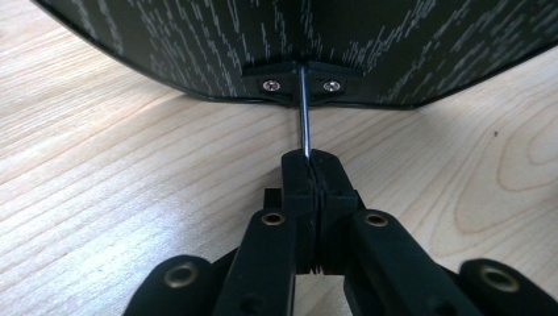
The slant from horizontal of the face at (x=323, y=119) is 0°.
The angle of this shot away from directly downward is 31°.
